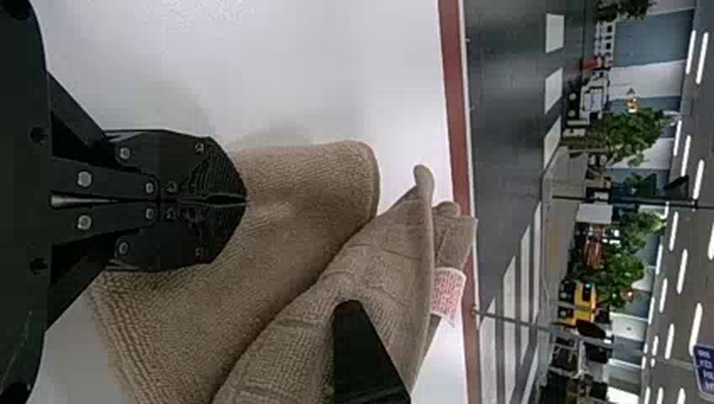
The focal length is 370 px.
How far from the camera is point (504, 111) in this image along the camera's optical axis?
3359 millimetres

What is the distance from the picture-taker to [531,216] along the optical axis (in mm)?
4601

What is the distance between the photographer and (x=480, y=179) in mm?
2967

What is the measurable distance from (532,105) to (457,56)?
2.258 m

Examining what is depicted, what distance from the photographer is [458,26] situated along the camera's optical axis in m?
2.410

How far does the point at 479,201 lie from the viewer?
298.0cm

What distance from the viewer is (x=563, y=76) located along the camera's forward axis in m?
5.638

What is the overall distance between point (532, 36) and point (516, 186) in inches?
67.07

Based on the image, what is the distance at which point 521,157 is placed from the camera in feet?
13.043

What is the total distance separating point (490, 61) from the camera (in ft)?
9.694

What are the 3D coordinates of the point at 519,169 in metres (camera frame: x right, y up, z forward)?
(1.752, 0.339, 3.924)

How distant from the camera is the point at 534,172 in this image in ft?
14.855

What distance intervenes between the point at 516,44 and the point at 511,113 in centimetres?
66.8

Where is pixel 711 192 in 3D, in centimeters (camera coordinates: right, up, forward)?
(485.0, 10.6, 495.0)

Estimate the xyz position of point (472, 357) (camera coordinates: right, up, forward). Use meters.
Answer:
(1.006, -1.375, 3.169)
